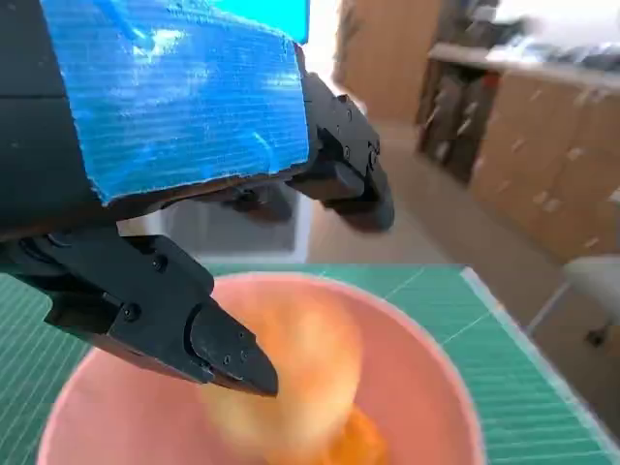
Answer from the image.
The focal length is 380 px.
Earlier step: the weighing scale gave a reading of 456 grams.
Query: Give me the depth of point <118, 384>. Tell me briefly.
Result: Depth: 204mm.
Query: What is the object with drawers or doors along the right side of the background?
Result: It is a brown wooden cabinet with a countertop.
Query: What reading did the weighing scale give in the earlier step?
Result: The weighing scale read 456 grams.
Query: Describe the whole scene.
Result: A black robotic gripper reaches over a pink container holding a blurry, pale yellow-orange rounded item and a brighter orange one. The container rests on a green surface marked with lines. Behind it are a brown floor and wooden cabinets, all out of focus.
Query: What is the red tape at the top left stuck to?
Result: The tape is blue, and it's on the gripper.
